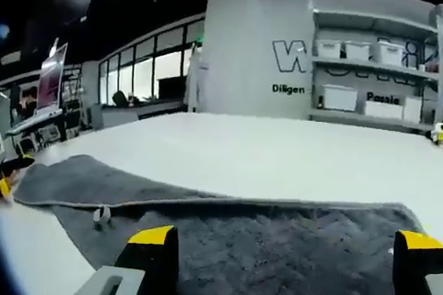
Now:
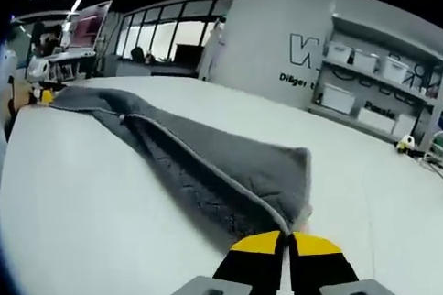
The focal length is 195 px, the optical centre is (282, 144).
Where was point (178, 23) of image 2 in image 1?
[154, 58]
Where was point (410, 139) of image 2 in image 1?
[442, 126]
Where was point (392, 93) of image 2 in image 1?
[391, 78]
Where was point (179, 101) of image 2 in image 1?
[174, 155]
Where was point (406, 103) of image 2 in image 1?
[407, 84]
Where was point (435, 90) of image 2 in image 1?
[433, 64]
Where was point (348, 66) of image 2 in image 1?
[342, 61]
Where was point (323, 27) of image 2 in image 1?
[305, 27]
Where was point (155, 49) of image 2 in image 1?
[137, 90]
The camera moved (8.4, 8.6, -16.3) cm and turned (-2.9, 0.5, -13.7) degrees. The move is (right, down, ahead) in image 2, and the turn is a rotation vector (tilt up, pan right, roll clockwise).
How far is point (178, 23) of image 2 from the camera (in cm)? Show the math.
Match in image 1: (154, 58)
Lens distortion: too large to triangulate
Depth ≈ 366.0 cm
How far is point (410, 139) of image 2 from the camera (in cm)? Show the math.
Match in image 1: (442, 126)
Lens distortion: too large to triangulate
Depth ≈ 82.5 cm
